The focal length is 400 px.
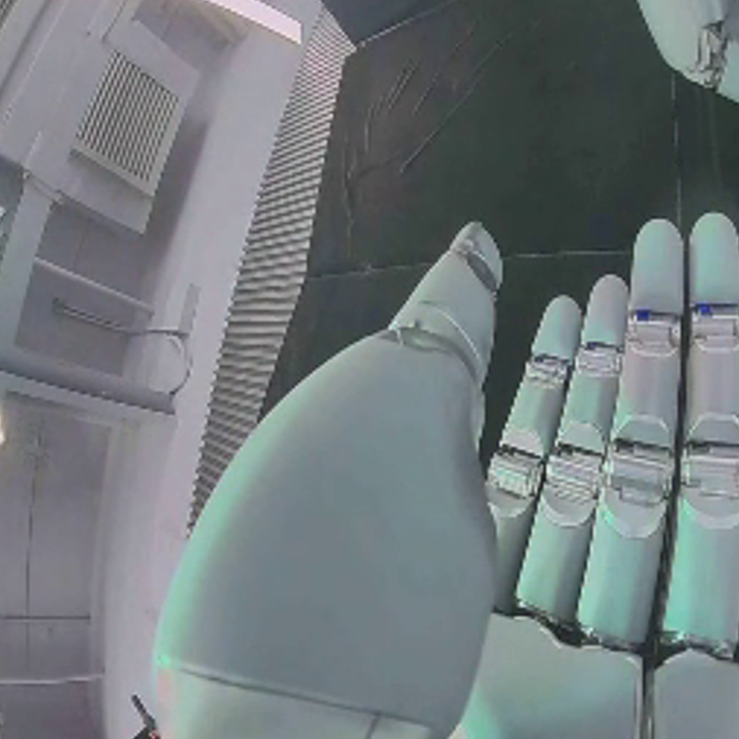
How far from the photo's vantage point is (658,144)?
22.84 inches

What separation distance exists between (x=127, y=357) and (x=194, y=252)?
0.626 m

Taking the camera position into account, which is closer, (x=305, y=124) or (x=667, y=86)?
(x=667, y=86)

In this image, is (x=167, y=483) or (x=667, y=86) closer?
(x=667, y=86)

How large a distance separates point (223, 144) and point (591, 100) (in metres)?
1.766

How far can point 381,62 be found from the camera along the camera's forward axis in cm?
121.5

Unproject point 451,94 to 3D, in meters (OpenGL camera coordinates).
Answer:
(0.205, 0.602, -0.965)

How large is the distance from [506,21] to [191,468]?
1630 mm

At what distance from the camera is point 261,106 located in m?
1.744

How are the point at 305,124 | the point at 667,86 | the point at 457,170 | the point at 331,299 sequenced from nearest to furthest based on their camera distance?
1. the point at 667,86
2. the point at 457,170
3. the point at 331,299
4. the point at 305,124

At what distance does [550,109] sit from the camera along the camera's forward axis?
75.9 centimetres

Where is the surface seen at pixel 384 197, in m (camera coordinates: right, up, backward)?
(0.034, 0.382, -1.059)

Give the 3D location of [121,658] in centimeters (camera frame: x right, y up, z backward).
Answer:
(-134.2, -117.3, -166.4)

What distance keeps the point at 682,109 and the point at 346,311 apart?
886 millimetres

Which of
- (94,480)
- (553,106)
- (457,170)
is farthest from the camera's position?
(94,480)

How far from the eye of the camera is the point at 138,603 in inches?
63.10

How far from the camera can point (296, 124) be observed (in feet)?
4.935

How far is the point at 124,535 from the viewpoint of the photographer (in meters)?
1.765

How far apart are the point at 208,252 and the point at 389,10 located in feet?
3.614

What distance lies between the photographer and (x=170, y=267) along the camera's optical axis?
189.2 cm

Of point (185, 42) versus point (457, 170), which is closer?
point (457, 170)

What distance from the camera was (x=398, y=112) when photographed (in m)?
1.092

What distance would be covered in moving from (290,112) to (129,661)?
7.202ft
